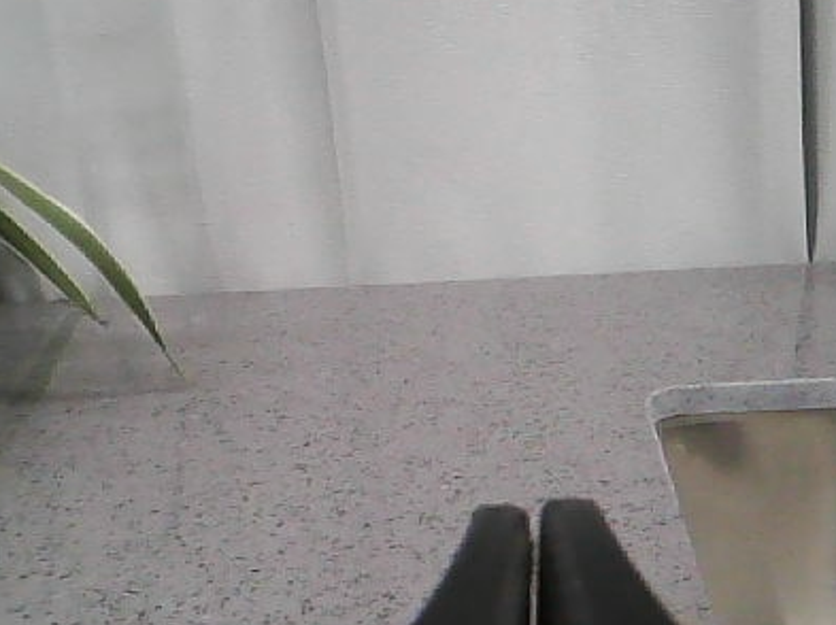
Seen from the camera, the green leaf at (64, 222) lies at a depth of 43 centimeters.
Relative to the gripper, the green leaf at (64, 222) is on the left.
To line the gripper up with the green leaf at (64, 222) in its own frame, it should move 18 centimeters to the left and 4 centimeters down.
